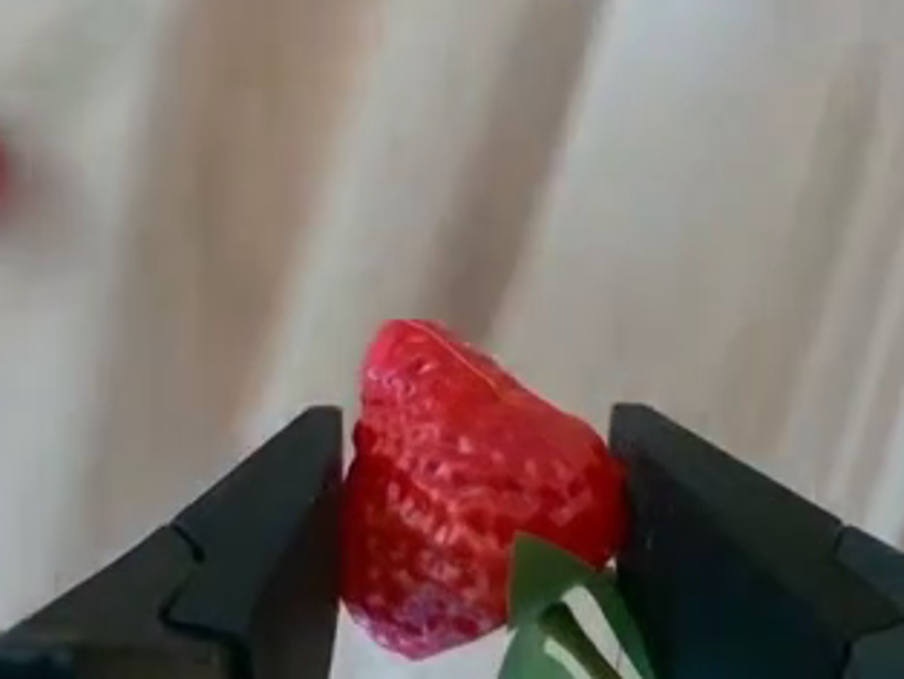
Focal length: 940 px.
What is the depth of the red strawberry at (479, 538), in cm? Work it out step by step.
True span: about 2.8 cm
Edges: (463, 642), (505, 372)
Apparent span = sqrt((505 - 463)^2 + (642 - 372)^2) = 273 px
Depth = focal length * true span / apparent span = 940 * 2.8 / 273 = 9.6 cm
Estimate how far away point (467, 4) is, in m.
0.195
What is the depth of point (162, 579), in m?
0.065
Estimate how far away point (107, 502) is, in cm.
20.9
